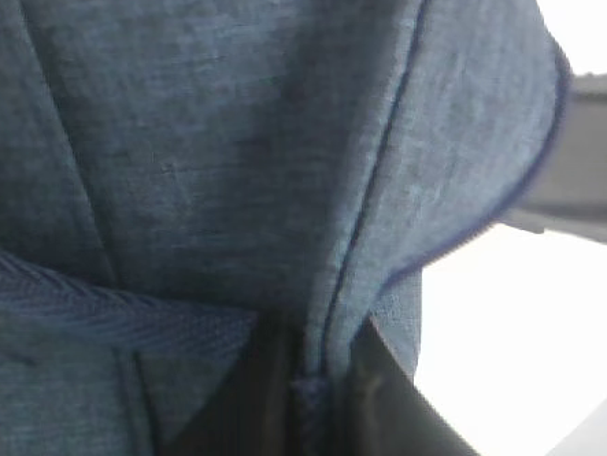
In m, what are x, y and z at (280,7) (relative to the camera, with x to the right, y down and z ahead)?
(-0.004, -0.042, 0.125)

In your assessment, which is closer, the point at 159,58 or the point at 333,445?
the point at 333,445

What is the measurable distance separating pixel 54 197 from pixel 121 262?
0.02m

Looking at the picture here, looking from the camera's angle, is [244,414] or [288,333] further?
[288,333]

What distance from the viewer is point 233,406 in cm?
8.9

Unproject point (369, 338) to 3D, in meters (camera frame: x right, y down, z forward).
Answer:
(0.010, 0.018, 0.108)

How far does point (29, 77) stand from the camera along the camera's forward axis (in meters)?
0.13

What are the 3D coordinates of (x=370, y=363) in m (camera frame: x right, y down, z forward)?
(0.010, 0.020, 0.100)

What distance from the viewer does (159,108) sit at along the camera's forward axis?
0.429ft

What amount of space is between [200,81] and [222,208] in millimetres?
25

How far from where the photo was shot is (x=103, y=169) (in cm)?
13.5

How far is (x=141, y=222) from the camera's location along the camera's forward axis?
13.7 cm

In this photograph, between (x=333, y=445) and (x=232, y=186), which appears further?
(x=232, y=186)

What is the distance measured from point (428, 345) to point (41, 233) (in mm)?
356

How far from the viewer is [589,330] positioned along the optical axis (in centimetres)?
62.9

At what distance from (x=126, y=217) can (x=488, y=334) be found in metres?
0.42

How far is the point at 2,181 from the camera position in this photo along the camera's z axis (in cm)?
13.7

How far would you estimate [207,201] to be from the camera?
5.29 inches

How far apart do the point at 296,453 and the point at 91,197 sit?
68mm

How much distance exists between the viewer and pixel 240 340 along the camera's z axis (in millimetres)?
131

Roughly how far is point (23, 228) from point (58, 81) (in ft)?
0.10
